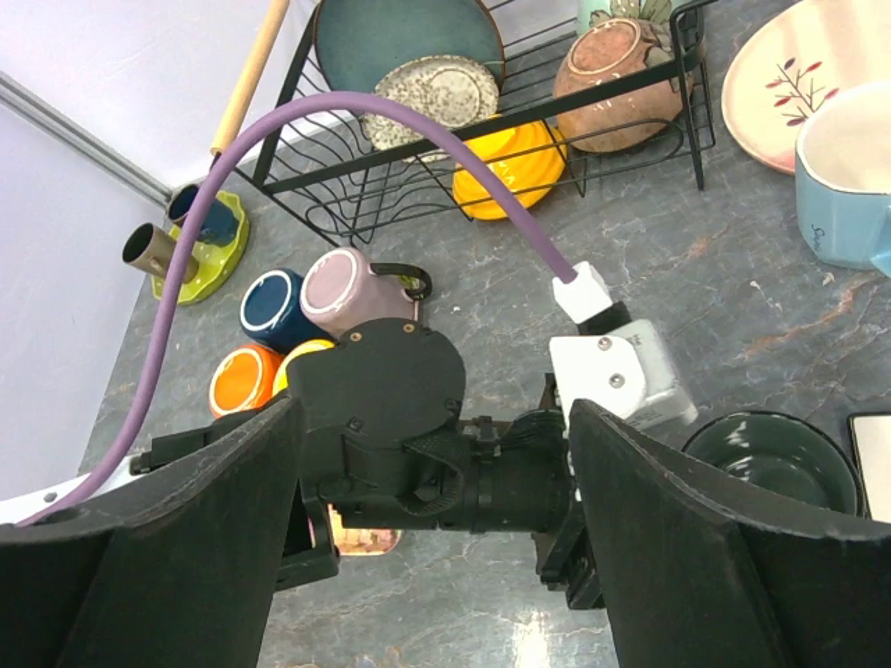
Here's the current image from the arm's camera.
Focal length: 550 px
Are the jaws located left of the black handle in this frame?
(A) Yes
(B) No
B
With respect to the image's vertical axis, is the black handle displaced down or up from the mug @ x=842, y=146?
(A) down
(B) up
A
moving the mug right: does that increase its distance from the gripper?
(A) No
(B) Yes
B
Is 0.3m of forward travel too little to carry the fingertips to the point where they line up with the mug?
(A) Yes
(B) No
B
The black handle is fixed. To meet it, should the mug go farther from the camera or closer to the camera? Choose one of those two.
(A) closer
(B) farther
B
